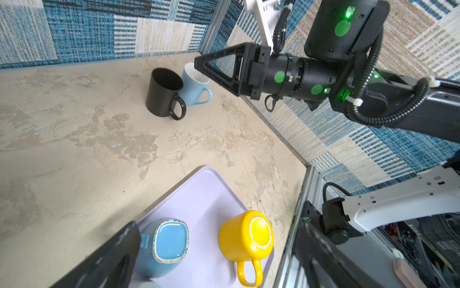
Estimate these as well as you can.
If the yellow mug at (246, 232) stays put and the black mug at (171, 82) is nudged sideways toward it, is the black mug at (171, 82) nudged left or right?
right
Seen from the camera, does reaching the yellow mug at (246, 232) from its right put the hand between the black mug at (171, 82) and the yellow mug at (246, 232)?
no
